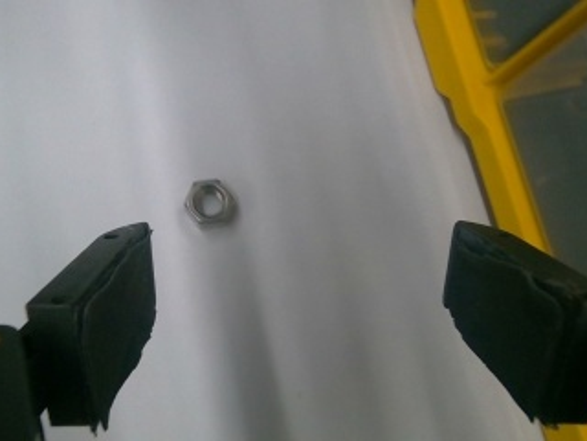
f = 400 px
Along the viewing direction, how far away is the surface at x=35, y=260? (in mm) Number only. 172
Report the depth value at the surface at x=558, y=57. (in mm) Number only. 175
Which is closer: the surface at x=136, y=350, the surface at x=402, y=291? surface at x=136, y=350
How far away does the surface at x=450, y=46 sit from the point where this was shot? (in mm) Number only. 216
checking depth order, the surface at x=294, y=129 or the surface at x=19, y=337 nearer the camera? surface at x=19, y=337
